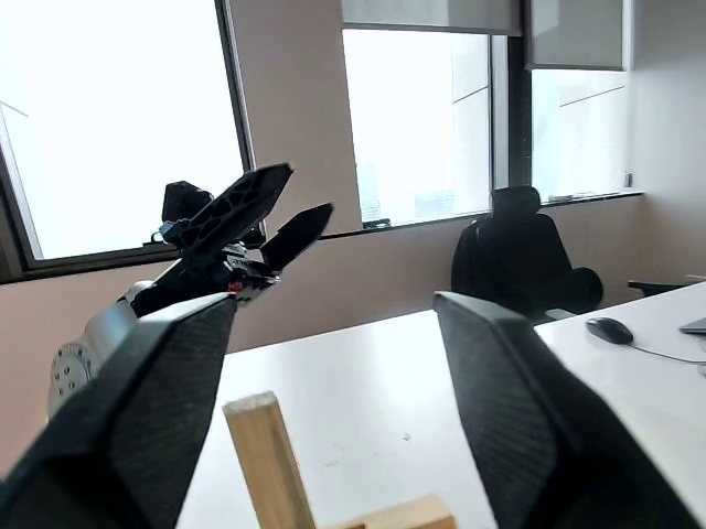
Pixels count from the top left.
farther of the surface at (479, 382) and the surface at (340, 475) - the surface at (340, 475)
deeper of the surface at (617, 54) and the surface at (151, 373) - the surface at (617, 54)
the surface at (342, 65) distance from lens - 147.4 centimeters
nearer the camera, the surface at (449, 279) or the surface at (395, 497) - the surface at (395, 497)
